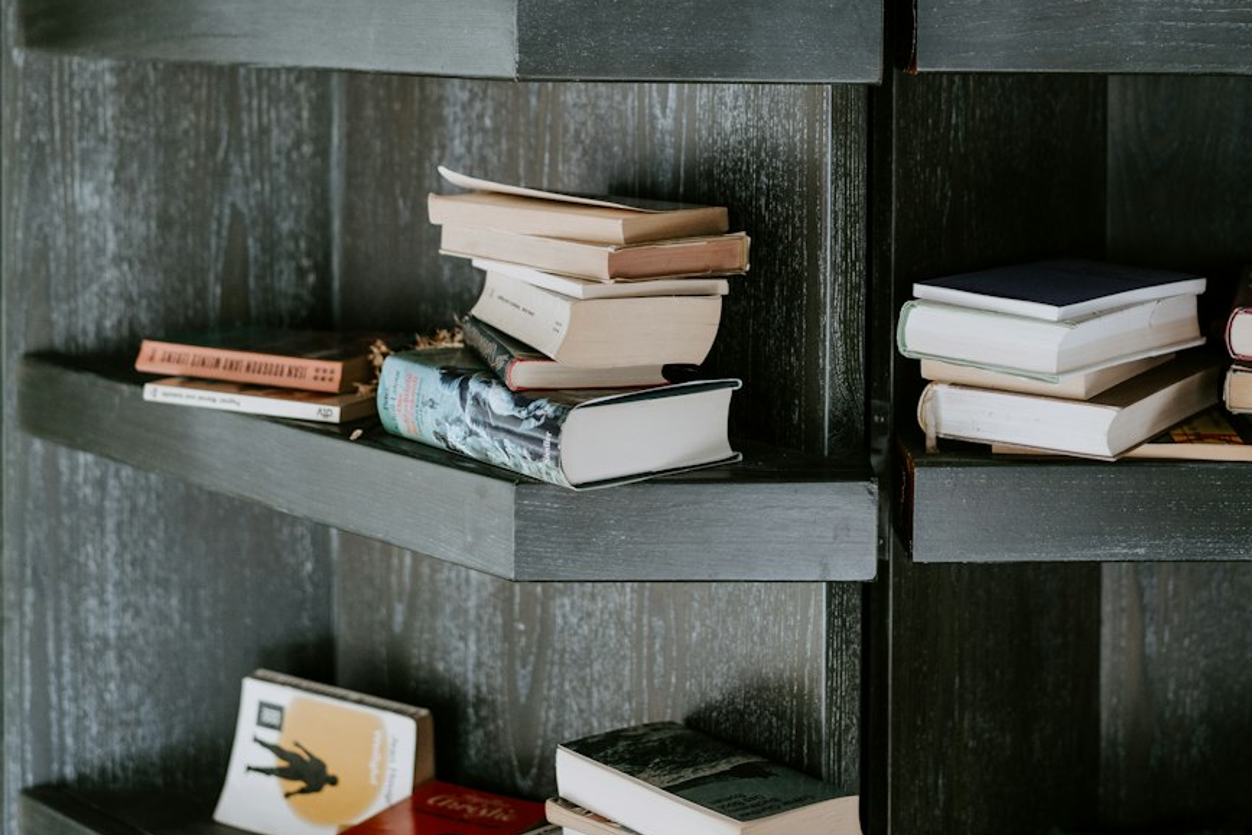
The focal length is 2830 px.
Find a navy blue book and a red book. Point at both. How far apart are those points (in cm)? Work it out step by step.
Navy blue book: pixel (1059, 288), depth: about 184.6 cm
Red book: pixel (269, 357), depth: about 201.6 cm
Difference across the image: about 54.5 cm
Depth difference = 201.6 - 184.6 = 17.0 cm
Distance = sqrt(difference across the image^2 + depth difference^2) = sqrt(54.5^2 + 17.0^2) = 57.1 cm
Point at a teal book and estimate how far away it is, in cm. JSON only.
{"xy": [550, 419], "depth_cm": 179.4}
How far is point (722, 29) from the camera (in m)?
1.79
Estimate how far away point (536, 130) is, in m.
2.06
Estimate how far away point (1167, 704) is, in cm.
207.6
